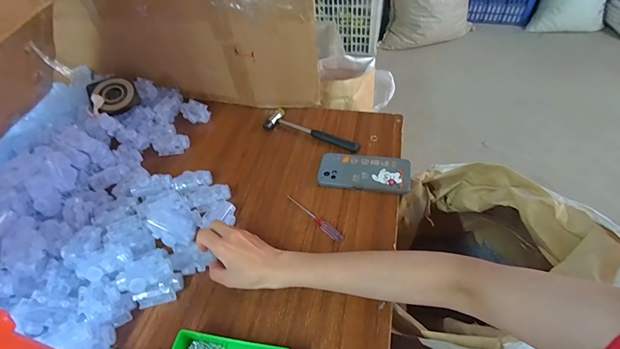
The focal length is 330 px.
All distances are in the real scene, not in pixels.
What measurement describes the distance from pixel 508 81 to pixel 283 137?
5.279 feet

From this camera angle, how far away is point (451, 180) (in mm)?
753

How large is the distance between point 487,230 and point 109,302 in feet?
3.719

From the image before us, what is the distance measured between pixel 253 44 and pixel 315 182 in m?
0.295

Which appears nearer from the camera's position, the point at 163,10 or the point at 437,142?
the point at 163,10

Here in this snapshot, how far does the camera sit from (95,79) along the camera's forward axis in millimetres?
774

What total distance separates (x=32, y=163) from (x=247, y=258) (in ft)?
1.371

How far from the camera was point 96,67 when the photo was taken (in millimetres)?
778

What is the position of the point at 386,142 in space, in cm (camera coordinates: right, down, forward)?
(15.3, -6.4, 64.8)

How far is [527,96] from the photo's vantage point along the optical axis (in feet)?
5.497

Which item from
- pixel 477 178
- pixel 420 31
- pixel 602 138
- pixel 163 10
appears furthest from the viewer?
pixel 420 31

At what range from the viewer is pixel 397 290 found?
0.389m

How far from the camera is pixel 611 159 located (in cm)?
136.7

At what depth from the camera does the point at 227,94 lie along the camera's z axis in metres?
0.750

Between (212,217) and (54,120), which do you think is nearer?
(212,217)

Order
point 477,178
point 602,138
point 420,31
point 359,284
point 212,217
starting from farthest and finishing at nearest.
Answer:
1. point 420,31
2. point 602,138
3. point 477,178
4. point 212,217
5. point 359,284

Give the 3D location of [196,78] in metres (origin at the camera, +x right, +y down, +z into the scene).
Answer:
(-0.260, -0.218, 0.745)

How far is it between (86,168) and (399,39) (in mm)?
1896

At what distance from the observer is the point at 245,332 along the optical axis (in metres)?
0.437

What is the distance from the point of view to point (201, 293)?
47.9 centimetres

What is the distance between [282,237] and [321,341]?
6.61 inches

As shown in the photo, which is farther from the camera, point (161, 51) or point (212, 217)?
point (161, 51)

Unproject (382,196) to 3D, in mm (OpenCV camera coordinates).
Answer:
(125, 39, 562)
